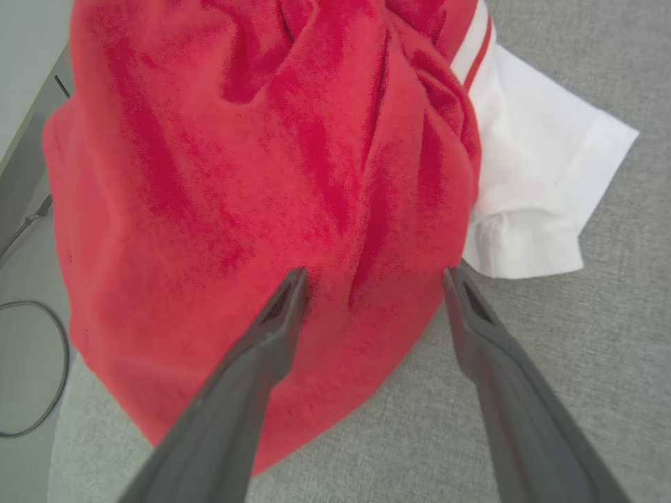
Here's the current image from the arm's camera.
Depth of the spot at column 288, row 149 from the viewer in mm? No need to be exact.
114 mm
What depth does the camera see the spot at column 251, row 164 at in mm? No need to be exact.
114 mm
Which is farther away in this picture, the spot at column 646, row 363 or the spot at column 23, row 451?
The spot at column 23, row 451
how far past the spot at column 521, row 406 is the spot at column 509, row 86, depth-wise
Answer in mm. No need to be exact.
70 mm
What's the distance to the spot at column 239, row 402 from the camera position in mm? No need to be exact.
69 mm
Tell me the distance between the spot at column 251, row 164 and the spot at column 509, row 86. Answer in mm. No need to be exact.
105 mm
